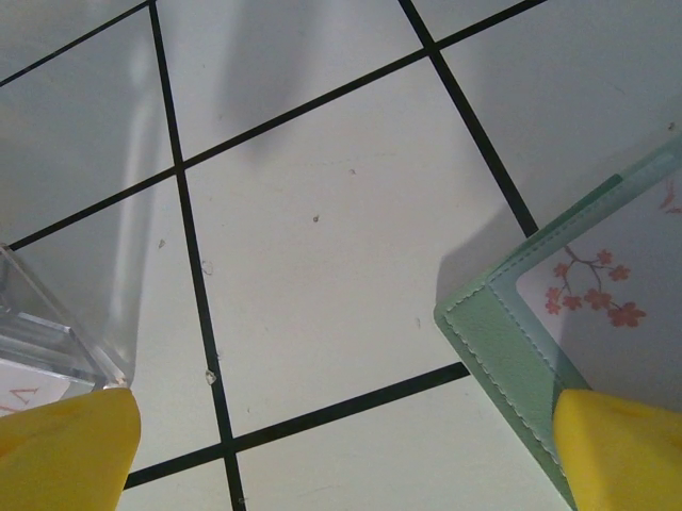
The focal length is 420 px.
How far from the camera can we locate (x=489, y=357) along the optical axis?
0.106 metres

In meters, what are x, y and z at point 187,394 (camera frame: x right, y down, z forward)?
(-0.046, 0.042, 0.128)

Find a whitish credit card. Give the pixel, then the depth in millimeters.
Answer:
(597, 287), 104 millimeters

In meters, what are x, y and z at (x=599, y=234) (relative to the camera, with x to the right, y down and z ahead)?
(0.067, -0.006, 0.108)

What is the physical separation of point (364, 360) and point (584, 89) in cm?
10.0

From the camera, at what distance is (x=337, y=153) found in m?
0.139

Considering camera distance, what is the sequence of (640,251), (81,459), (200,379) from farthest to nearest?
(200,379) > (640,251) > (81,459)

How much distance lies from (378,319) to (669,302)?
70 millimetres

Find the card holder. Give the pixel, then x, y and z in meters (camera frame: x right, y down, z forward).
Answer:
[501,335], at (0.041, 0.020, 0.107)

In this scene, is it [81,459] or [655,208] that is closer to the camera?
[81,459]

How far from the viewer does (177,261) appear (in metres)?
0.144

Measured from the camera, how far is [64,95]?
19.3 cm

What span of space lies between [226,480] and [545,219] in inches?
4.45

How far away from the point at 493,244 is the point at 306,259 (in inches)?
2.16

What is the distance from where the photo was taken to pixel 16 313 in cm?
13.2

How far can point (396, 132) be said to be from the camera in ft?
0.444

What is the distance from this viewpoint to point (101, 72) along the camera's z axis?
190 millimetres

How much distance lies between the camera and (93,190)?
0.551ft

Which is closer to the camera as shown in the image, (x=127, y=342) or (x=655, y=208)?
(x=655, y=208)
